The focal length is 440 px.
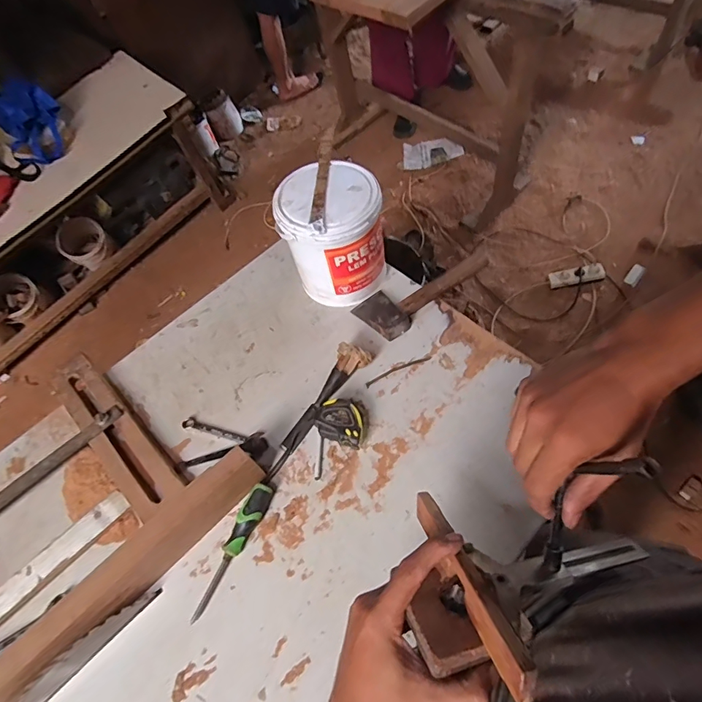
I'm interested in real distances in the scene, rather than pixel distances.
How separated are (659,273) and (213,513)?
1568mm

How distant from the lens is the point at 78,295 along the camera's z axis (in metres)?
1.926

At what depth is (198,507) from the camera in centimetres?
62.0

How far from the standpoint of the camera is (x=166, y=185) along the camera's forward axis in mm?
1950

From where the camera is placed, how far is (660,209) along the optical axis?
5.797 ft

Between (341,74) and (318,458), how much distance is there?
6.700 feet

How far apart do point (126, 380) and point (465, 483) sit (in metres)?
0.632

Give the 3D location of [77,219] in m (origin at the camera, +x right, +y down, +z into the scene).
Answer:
(-1.118, -0.541, 1.858)

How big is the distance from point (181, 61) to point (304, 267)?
1.930 meters

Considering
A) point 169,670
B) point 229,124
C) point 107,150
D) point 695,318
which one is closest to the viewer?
point 695,318

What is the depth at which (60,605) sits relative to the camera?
0.602 meters

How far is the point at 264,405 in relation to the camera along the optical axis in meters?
0.777

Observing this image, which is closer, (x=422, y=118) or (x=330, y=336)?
(x=330, y=336)

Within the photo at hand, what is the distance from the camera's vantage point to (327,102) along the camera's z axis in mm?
2451

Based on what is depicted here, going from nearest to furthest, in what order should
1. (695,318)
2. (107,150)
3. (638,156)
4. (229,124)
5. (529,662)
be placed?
(529,662), (695,318), (107,150), (638,156), (229,124)

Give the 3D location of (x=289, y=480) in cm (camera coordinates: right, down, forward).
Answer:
(-9.5, 20.3, 70.1)

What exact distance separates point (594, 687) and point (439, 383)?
508mm

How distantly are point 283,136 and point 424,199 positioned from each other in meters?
0.892

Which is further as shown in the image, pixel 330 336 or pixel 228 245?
pixel 228 245

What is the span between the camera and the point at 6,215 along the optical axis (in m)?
1.570

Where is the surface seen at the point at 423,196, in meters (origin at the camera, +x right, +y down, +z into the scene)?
(0.342, -0.724, 2.032)

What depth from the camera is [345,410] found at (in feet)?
2.316

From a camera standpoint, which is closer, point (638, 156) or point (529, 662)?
point (529, 662)
